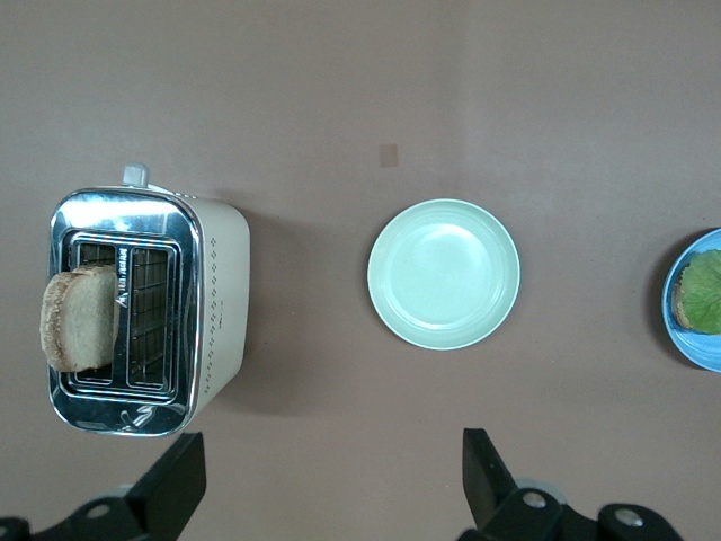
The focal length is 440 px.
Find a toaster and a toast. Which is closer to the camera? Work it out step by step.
Toaster: pixel (215, 304), depth ≈ 46.4 cm
Toast: pixel (77, 320), depth ≈ 40.1 cm
Comparison: 40.1 < 46.4
Closer: toast
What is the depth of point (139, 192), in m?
0.415
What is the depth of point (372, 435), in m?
0.623
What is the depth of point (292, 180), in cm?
59.0
